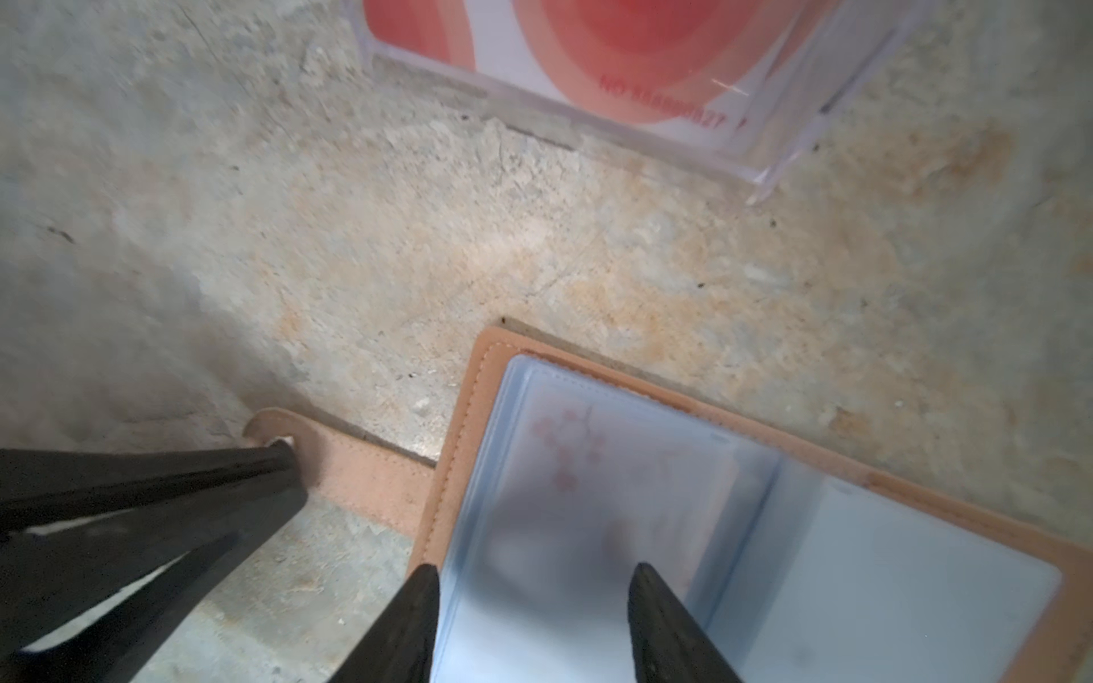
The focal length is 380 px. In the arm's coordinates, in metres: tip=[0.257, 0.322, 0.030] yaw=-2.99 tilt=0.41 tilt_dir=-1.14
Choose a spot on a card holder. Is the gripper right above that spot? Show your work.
Card holder: pixel (888, 562)
Going straight down, the gripper lands at: (537, 551)
Error right in the image ≈ 0.090 m
Error up in the image ≈ 0.004 m
Image right, in the arm's axes = (cos(yaw), sin(yaw)) = (cos(-2.99), sin(-2.99)) = (-0.989, -0.151)
Image up, in the arm's axes = (-sin(yaw), cos(yaw)) = (0.151, -0.989)
Move = error right · image right + error up · image up = 0.090 · (-0.989, -0.151) + 0.004 · (0.151, -0.989) = (-0.088, -0.018) m
Target = tip + move = (0.257, 0.322) + (-0.088, -0.018) = (0.169, 0.304) m
Length of the move = √((-0.088)² + (-0.018)²) = 0.090 m
Lined up (within 0.02 m)? 0.090 ≥ 0.02, so no
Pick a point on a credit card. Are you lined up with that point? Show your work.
Credit card: pixel (568, 462)
Going straight down, the gripper lands at: (537, 551)
Error right in the image ≈ 0.008 m
Error up in the image ≈ 0.024 m
Image right, in the arm's axes = (cos(yaw), sin(yaw)) = (cos(-2.99), sin(-2.99)) = (-0.989, -0.151)
Image up, in the arm's axes = (-sin(yaw), cos(yaw)) = (0.151, -0.989)
Move = error right · image right + error up · image up = 0.008 · (-0.989, -0.151) + 0.024 · (0.151, -0.989) = (-0.004, -0.025) m
Target = tip + move = (0.257, 0.322) + (-0.004, -0.025) = (0.253, 0.297) m
Length of the move = √((-0.004)² + (-0.025)²) = 0.025 m
Lined up (within 0.02 m)? 0.025 ≥ 0.02, so no
